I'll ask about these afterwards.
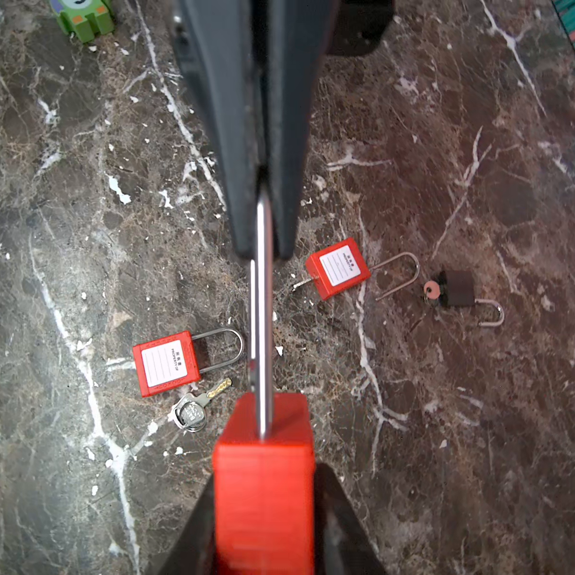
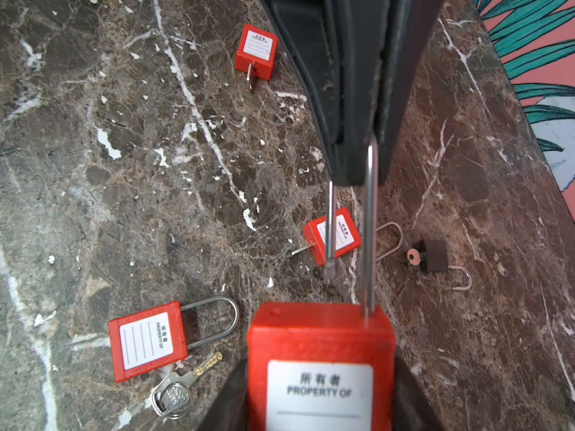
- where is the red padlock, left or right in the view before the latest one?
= left
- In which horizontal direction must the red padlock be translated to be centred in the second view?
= right
